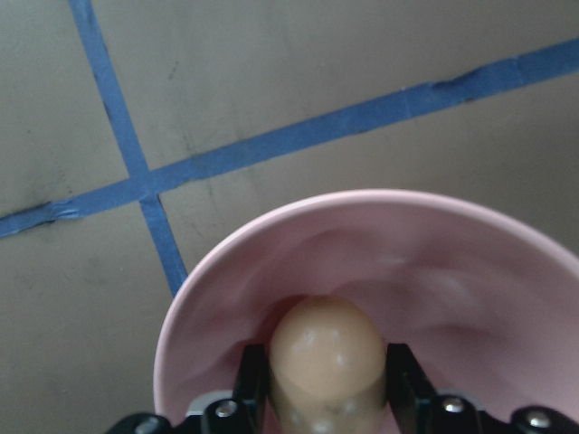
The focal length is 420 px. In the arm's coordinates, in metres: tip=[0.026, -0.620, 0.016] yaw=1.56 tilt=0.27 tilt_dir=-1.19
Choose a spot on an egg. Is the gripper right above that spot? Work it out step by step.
Egg: at (327, 348)
Spot straight below the gripper: (324, 368)
Offset right in the picture ≈ 0.005 m
Offset up in the picture ≈ 0.021 m
Picture right, in the arm's axes = (cos(yaw), sin(yaw)) = (cos(1.56), sin(1.56)) = (0.011, 1.000)
Picture up, in the arm's axes = (-sin(yaw), cos(yaw)) = (-1.000, 0.011)
Move = offset right * picture right + offset up * picture up = 0.005 * (0.011, 1.000) + 0.021 * (-1.000, 0.011) = (-0.021, 0.005) m
Target = tip + move = (0.026, -0.620) + (-0.021, 0.005) = (0.005, -0.615) m
Length of the move = sqrt((-0.021)^2 + 0.005^2) = 0.022 m
Lined up (within 0.02 m)? 0.022 >= 0.02, so no
